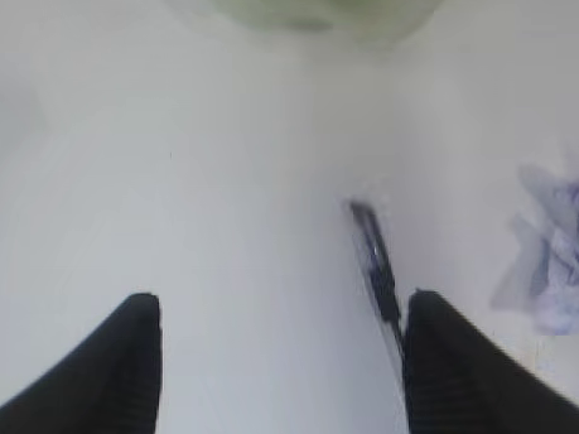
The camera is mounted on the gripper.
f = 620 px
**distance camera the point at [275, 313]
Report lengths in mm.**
341 millimetres

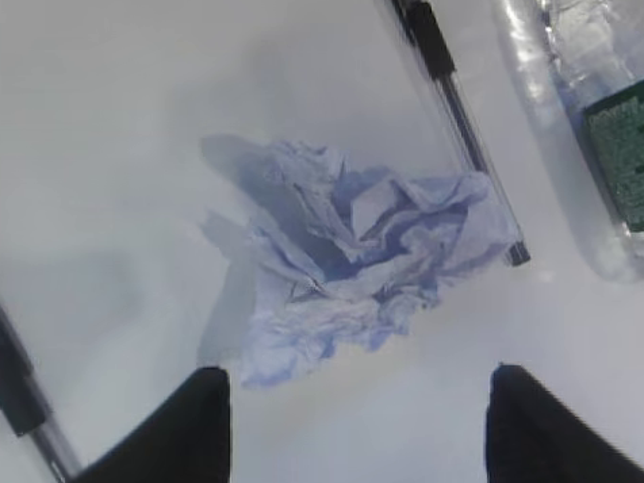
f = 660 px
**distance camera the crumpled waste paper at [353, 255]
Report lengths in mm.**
232 millimetres

